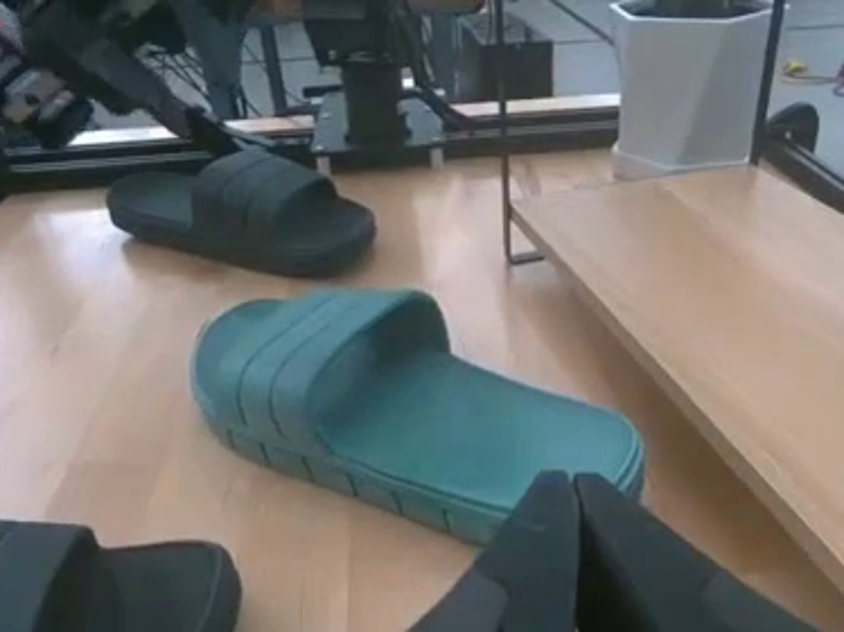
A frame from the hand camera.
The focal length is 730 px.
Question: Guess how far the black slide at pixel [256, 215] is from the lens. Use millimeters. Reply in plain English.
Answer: Approximately 514 millimetres.

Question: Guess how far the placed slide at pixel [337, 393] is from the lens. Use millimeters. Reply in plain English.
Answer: Approximately 344 millimetres.

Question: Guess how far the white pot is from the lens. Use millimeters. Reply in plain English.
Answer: Approximately 566 millimetres.

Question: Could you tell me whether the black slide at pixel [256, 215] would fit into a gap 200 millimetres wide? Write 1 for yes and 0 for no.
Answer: 1

